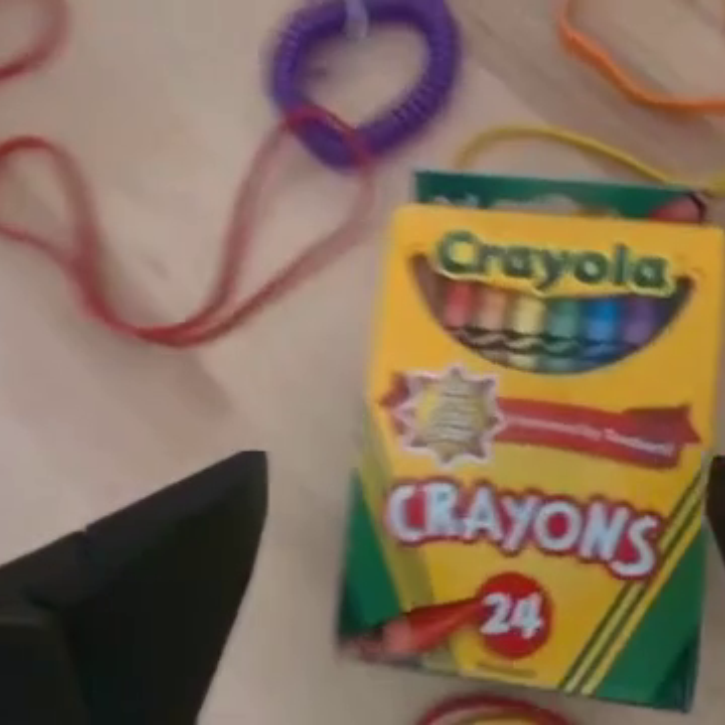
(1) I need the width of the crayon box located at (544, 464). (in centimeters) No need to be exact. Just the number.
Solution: 7
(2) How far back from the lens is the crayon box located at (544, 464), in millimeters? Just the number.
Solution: 131
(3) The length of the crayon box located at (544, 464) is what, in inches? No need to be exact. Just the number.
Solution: 4
